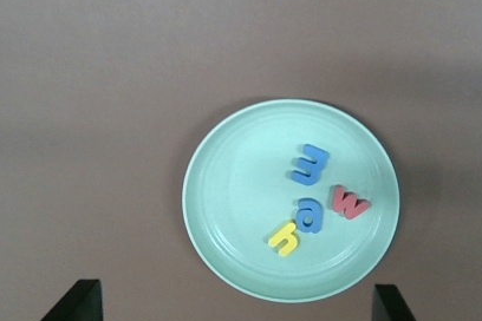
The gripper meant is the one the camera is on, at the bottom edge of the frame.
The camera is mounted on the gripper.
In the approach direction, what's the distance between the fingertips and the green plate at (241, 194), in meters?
0.280

